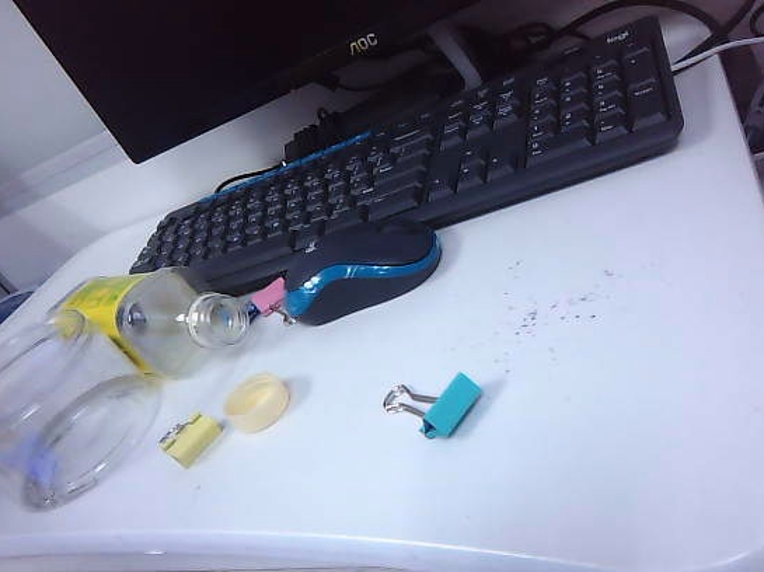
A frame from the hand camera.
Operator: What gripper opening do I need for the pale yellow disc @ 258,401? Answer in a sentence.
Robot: To grasp the pale yellow disc @ 258,401, the gripper must open about 1.3 in.
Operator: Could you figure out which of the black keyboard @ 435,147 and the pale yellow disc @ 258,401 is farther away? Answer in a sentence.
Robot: Measured from the camera, the farther of the black keyboard @ 435,147 and the pale yellow disc @ 258,401 is the black keyboard.
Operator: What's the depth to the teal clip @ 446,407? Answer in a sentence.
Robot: The z-distance from the camera to the teal clip @ 446,407 is 9.7 in.
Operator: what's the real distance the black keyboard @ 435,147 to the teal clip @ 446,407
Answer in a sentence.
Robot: In the real scene, the black keyboard @ 435,147 and the teal clip @ 446,407 are separated by 9.3 in, point to point.
